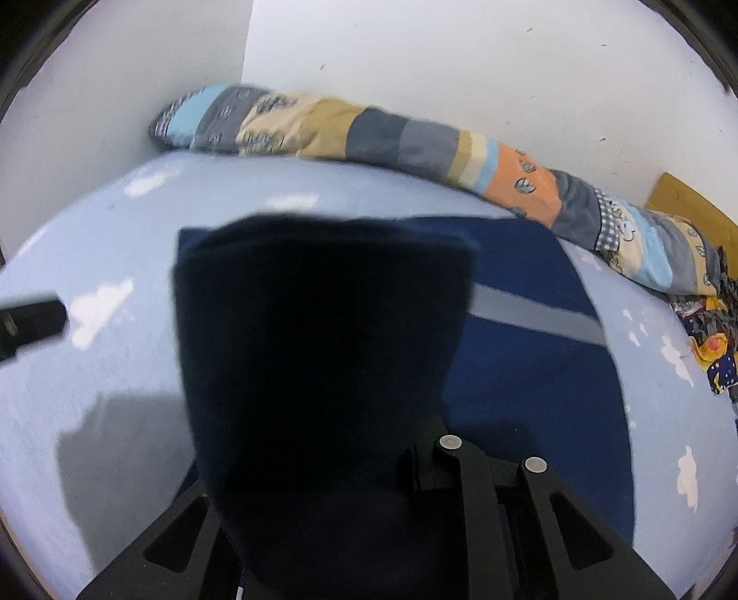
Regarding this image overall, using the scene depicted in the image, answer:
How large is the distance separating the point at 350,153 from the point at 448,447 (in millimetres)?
603

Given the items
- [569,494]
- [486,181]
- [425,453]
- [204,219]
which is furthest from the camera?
[486,181]

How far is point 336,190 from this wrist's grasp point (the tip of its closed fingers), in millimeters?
407

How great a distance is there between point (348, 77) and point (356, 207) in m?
0.817

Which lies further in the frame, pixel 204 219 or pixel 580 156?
pixel 580 156

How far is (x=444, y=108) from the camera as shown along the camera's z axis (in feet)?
2.684

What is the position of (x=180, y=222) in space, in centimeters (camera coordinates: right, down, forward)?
(-27.4, -13.0, 31.9)

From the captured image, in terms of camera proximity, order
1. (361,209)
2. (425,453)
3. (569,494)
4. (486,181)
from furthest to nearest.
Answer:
1. (486,181)
2. (361,209)
3. (425,453)
4. (569,494)

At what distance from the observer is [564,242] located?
50.8 centimetres

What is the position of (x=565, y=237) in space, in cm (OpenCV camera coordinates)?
(42.8, -17.1, 51.2)

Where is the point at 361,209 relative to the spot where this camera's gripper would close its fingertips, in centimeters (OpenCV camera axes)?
(-2.0, -19.3, 27.7)

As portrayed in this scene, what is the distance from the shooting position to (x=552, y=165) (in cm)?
86.0

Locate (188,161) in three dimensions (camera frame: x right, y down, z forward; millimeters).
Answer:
(-456, -377, 513)

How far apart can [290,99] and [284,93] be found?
46 mm

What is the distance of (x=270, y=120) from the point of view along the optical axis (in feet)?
1.664

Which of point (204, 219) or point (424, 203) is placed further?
point (424, 203)

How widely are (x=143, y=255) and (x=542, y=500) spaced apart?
0.408 metres

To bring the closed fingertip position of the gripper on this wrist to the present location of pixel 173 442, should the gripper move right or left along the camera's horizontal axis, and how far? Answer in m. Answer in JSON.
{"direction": "left", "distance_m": 0.132}

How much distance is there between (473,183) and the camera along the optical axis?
20.43 inches

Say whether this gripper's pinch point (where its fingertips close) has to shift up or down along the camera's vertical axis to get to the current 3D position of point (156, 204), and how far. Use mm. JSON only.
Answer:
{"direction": "up", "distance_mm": 223}

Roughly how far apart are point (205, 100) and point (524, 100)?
105.6cm

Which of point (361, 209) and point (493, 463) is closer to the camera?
point (493, 463)

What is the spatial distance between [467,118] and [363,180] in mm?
679

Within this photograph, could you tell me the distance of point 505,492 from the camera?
61 millimetres

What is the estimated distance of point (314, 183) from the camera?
45.7cm

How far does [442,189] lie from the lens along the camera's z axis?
539 mm

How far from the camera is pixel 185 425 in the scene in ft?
0.486
